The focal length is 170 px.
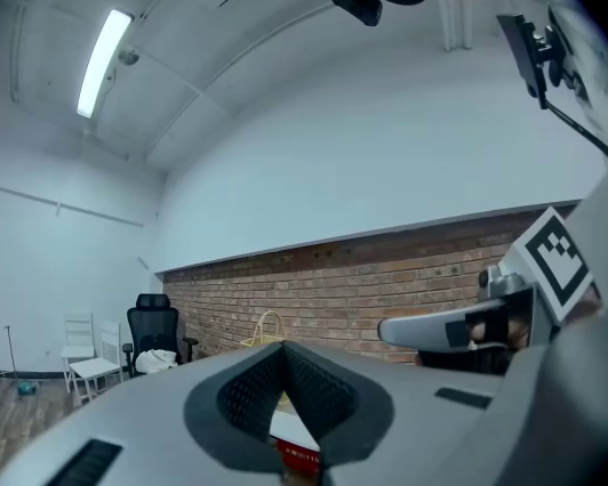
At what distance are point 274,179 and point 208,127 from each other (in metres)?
1.538

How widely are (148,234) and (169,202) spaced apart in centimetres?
61.1

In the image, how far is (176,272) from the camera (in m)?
1.780

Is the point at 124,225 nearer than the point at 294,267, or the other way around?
the point at 294,267

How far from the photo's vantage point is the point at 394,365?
0.064m

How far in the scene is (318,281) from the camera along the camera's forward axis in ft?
3.345

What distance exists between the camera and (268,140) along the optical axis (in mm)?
1290

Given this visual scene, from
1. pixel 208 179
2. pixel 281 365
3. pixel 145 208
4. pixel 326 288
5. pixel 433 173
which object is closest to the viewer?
pixel 281 365

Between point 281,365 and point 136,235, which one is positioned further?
point 136,235

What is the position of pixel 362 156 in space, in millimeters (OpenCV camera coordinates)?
(334, -482, 915)

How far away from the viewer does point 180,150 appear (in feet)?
6.469

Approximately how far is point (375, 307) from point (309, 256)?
19.17 inches

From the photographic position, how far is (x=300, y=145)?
1129mm

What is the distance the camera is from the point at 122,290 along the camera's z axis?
4.810ft

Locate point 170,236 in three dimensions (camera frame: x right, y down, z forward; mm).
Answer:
(-1604, -103, 1741)

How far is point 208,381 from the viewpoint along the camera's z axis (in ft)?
0.165

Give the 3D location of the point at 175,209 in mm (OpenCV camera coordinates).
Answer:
(-1612, -461, 1834)

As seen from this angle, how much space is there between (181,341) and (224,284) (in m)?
0.914

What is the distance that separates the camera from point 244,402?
0.057 m

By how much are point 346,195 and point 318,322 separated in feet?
2.401

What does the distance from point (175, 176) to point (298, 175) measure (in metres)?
2.197

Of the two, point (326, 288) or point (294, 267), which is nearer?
point (326, 288)

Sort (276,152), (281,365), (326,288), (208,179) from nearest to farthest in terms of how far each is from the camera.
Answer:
(281,365)
(326,288)
(276,152)
(208,179)
